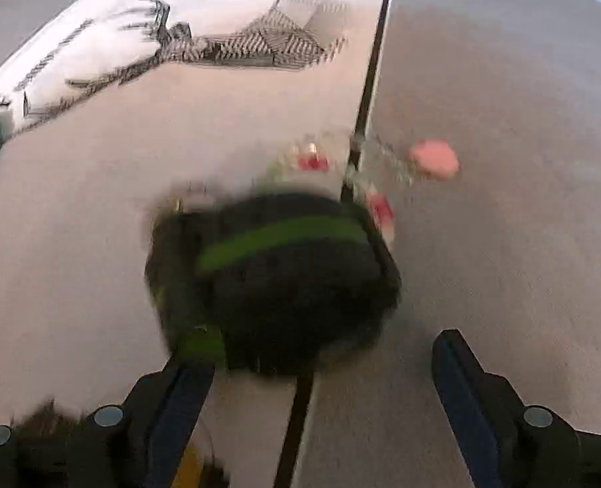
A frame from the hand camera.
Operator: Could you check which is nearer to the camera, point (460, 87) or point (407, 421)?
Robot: point (407, 421)
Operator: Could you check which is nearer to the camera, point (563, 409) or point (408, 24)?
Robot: point (563, 409)
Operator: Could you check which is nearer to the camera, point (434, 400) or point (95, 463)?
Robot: point (95, 463)
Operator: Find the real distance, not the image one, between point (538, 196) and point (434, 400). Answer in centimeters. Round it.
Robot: 10
